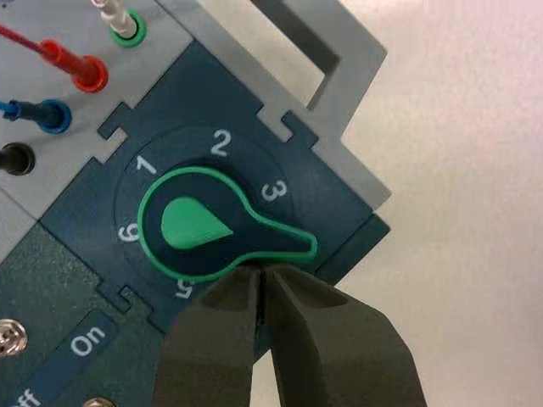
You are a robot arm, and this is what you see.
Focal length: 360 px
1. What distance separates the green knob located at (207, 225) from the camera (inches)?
It's about 5.0 inches away.
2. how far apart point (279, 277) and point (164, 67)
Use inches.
It's about 3.6 inches.
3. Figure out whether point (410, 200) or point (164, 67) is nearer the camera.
Point (164, 67) is closer.
